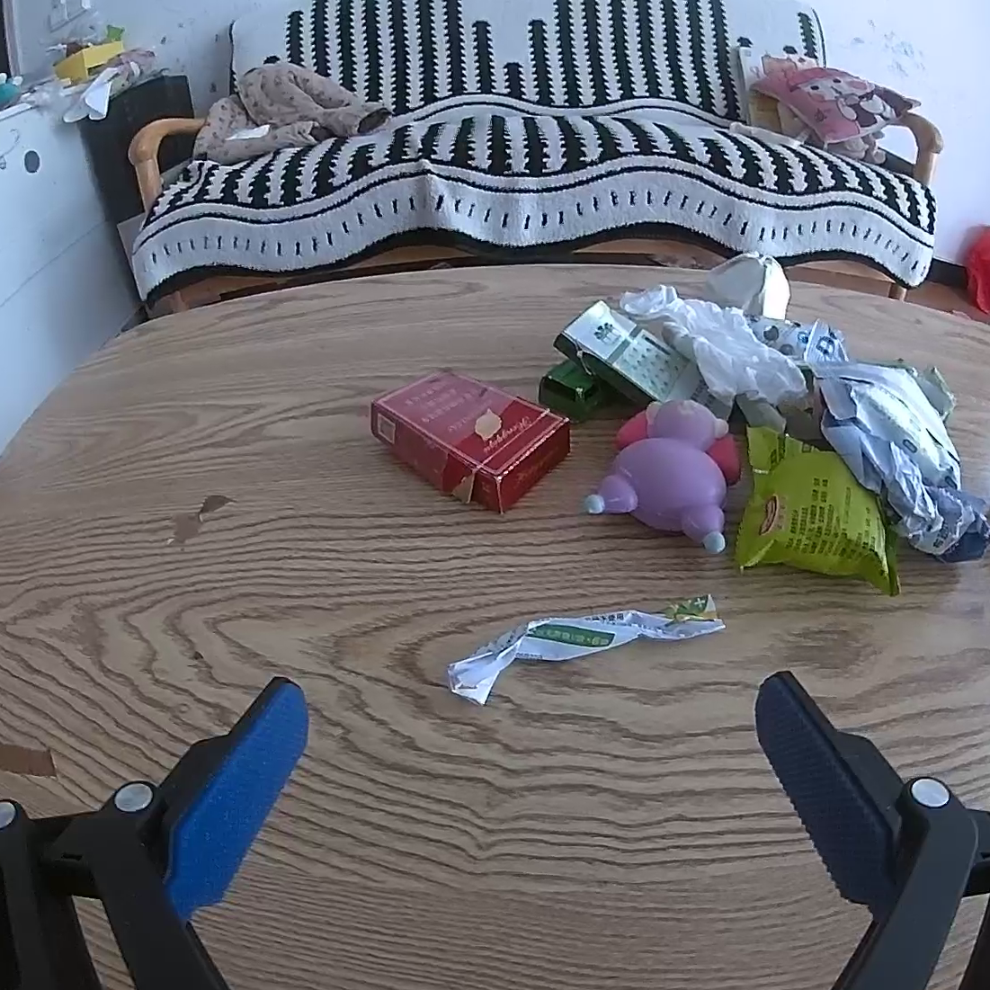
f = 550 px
Q1. If you swept your eyes up from the bottom edge of the picture, which of the purple pig-shaped toy or the flattened white-and-green wrapper would you come to first?
A1. the flattened white-and-green wrapper

Q2. To centre the crumpled white tissue in the frame, would a left or right pan of the camera help?
A2. right

Q3. Which side of centre, left or right, is the only one the crumpled white tissue is present in?
A3. right

Q4. If a curtain were drawn across the photo starting from the left edge, would the lime-green snack bag at pixel (x=812, y=526) be hidden before the centre is?
A4. no

